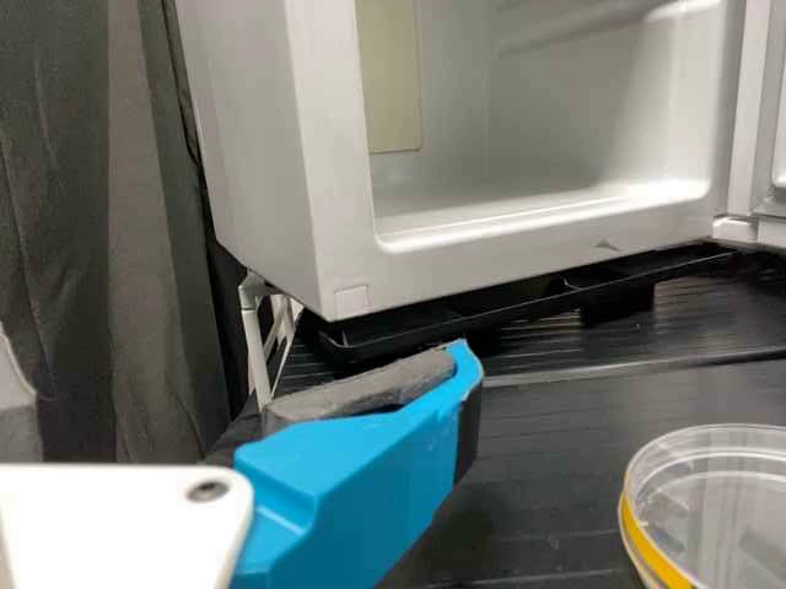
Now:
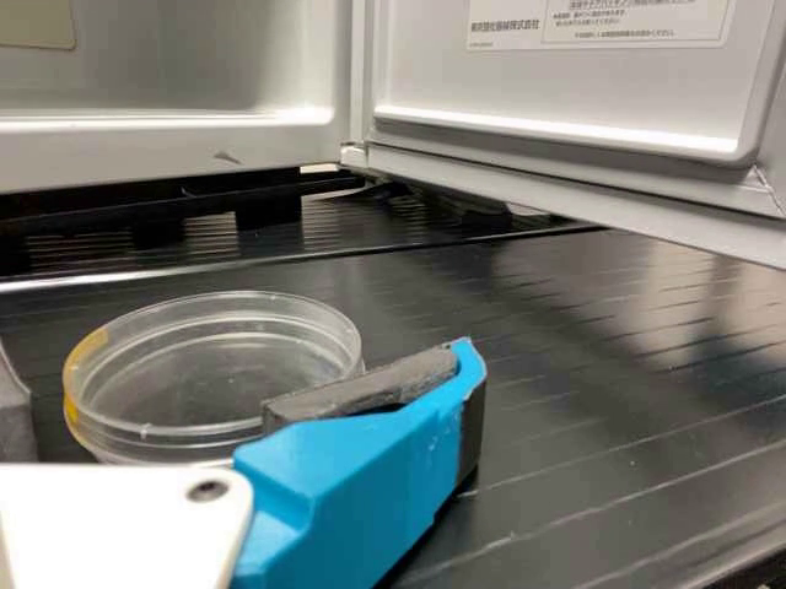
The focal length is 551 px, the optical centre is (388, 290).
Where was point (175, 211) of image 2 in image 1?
[564, 305]
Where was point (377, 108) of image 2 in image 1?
[781, 178]
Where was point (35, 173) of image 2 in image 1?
[457, 279]
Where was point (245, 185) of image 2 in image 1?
[619, 271]
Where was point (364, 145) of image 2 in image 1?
[750, 217]
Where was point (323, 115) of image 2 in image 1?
[697, 189]
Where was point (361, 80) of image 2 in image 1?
[753, 147]
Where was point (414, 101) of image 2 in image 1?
out of view
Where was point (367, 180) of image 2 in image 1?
[743, 253]
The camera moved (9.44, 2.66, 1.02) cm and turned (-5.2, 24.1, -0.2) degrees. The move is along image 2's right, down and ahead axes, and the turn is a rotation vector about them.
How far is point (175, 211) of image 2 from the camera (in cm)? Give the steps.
In image 1: (564, 305)
Lens distortion: small
Without the rotation = (564, 305) rotated by (5.2, -24.1, 0.2) degrees = (326, 255)
Parallax in x = 326 - 175 = 151 px
Pixels from centre = 326 - 388 = -62 px
Depth = (focal length * move right - pixels from centre * move ahead) / parallax = (551 * 9.44 - (-62) * 1.02) / 151 = (5201.44 - (-63.24)) / 151 = 5264.68 / 151 = 34.9 cm
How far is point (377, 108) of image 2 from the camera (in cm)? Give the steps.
In image 1: (781, 178)
Lens distortion: small
Without the rotation = (781, 178) rotated by (5.2, -24.1, 0.2) degrees = (504, 149)
Parallax in x = 504 - 377 = 127 px
Pixels from centre = 504 - 388 = 116 px
Depth = (focal length * move right - pixels from centre * move ahead) / parallax = (551 * 9.44 - 116 * 1.02) / 127 = (5201.44 - 118.32) / 127 = 5083.12 / 127 = 40.0 cm
